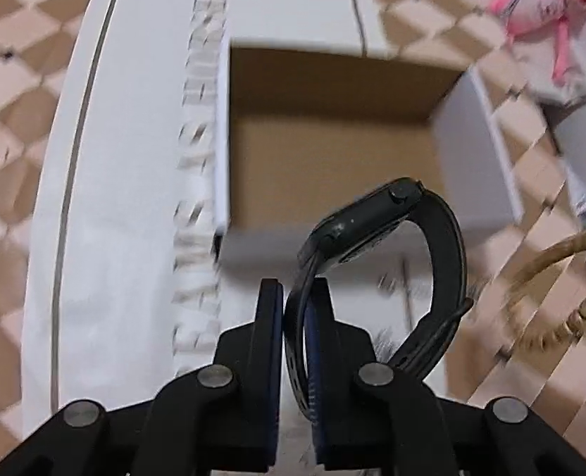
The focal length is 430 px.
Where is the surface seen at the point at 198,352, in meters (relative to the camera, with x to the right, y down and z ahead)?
(-0.055, 0.069, 0.248)

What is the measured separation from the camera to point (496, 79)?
379 mm

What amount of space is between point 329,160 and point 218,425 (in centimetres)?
25.3

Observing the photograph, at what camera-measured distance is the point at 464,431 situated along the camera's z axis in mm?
68

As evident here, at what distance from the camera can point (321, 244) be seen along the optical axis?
0.391 feet

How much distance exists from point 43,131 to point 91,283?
0.388 feet

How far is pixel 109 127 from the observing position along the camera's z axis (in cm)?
27.8

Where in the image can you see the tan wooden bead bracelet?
(561, 284)

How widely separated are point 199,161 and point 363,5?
9.21 inches

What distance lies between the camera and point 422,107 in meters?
0.319

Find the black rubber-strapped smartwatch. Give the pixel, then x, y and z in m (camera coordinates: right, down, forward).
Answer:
(385, 263), at (0.063, 0.018, 0.291)

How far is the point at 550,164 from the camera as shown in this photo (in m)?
0.358

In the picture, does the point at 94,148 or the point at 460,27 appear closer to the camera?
the point at 94,148

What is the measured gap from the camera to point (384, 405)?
0.072 meters

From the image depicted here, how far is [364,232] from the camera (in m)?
0.122

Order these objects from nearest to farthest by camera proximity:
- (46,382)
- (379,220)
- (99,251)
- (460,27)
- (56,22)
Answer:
(379,220) < (46,382) < (99,251) < (56,22) < (460,27)

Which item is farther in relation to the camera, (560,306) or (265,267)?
(560,306)

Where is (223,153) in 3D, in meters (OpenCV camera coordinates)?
(-0.035, -0.042, 0.212)

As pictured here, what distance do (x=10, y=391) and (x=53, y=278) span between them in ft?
0.261
